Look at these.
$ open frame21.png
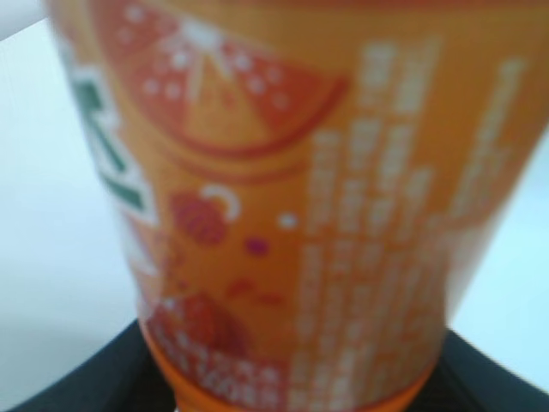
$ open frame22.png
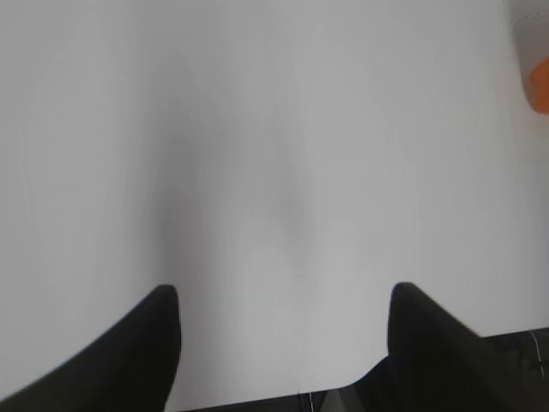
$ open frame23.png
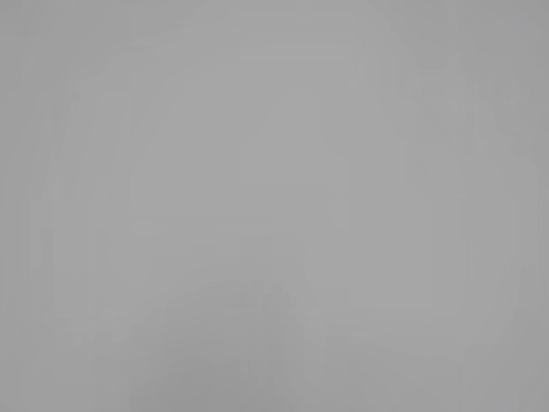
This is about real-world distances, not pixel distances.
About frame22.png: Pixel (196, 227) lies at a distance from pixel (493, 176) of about 0.261 m.
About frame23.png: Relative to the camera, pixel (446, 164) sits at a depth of 0.454 m.
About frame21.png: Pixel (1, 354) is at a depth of 0.165 m.
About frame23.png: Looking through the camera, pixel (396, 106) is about 0.492 m away.
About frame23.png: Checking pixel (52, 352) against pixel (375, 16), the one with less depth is pixel (52, 352).
